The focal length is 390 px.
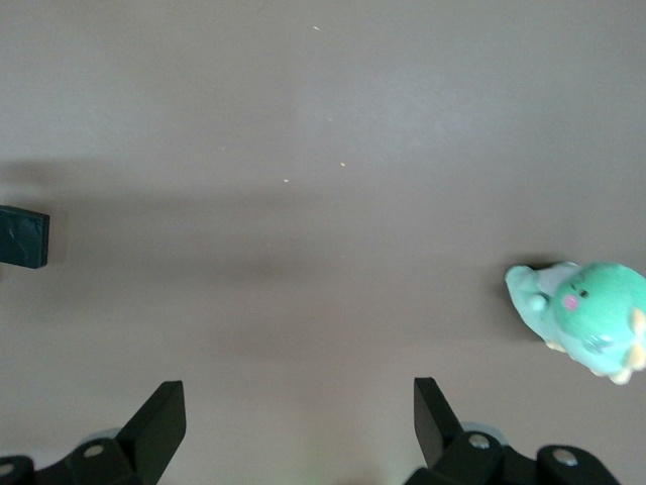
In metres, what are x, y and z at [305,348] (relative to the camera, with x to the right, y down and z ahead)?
(-0.032, 0.163, 0.612)

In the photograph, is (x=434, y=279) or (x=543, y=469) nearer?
(x=543, y=469)

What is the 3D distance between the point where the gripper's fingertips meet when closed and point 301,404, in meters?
0.515

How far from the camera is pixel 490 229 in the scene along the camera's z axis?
0.557m

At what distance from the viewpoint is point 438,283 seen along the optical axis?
57.9 centimetres

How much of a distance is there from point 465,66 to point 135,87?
17.49 inches

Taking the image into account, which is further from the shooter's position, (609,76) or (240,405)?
(240,405)

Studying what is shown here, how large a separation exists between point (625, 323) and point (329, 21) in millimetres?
489

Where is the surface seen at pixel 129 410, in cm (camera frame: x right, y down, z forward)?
(-33.0, 28.0, 65.2)

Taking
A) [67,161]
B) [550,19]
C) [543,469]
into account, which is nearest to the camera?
[543,469]

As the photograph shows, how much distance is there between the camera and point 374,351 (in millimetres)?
609

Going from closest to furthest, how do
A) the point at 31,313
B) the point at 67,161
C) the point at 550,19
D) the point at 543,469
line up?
1. the point at 543,469
2. the point at 550,19
3. the point at 67,161
4. the point at 31,313

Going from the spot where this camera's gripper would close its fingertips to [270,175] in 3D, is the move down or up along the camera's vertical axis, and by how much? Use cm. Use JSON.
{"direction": "up", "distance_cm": 15.7}

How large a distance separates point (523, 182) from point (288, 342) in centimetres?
41.6

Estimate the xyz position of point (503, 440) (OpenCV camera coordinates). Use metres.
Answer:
(0.293, 0.323, 0.638)

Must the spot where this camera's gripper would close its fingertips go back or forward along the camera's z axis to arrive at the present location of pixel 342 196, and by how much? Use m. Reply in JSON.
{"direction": "forward", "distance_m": 0.391}

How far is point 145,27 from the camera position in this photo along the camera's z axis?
0.512 metres

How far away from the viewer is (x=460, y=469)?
0.307 feet

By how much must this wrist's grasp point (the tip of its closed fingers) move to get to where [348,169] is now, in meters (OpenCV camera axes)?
(0.043, -0.164, 0.382)

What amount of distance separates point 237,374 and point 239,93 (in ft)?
1.399

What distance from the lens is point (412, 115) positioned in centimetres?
52.6

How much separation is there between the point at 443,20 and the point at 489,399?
56.0cm

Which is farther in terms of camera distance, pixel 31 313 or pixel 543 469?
pixel 31 313

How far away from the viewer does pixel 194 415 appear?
0.649 meters

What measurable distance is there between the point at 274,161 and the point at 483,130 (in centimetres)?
29.0

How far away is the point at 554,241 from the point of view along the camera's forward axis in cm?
55.7

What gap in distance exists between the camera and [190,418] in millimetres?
650
